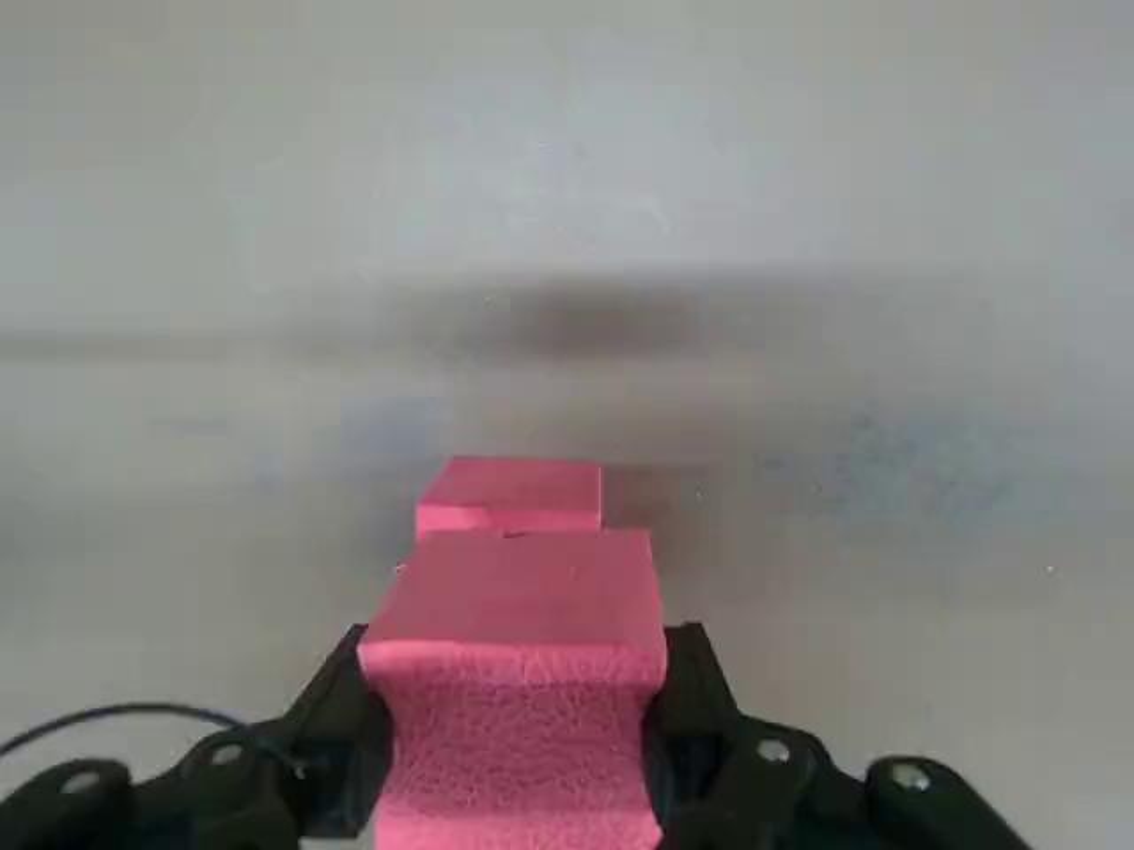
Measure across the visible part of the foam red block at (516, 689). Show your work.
Real span ≈ 4.8 cm
Endpoints: (376, 689), (658, 689)
Apparent span = 658 - 376 = 282 px
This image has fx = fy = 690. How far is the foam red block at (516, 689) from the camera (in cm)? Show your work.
Distance from the camera = focal length · real span / apparent span = 690 · 4.8 / 282 = 11.7 cm
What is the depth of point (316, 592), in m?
0.301
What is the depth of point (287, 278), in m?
0.268
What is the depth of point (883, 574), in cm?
29.2
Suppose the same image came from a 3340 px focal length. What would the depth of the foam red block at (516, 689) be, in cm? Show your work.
Distance from the camera = focal length · real span / apparent span = 3340 · 4.8 / 282 = 56.9 cm
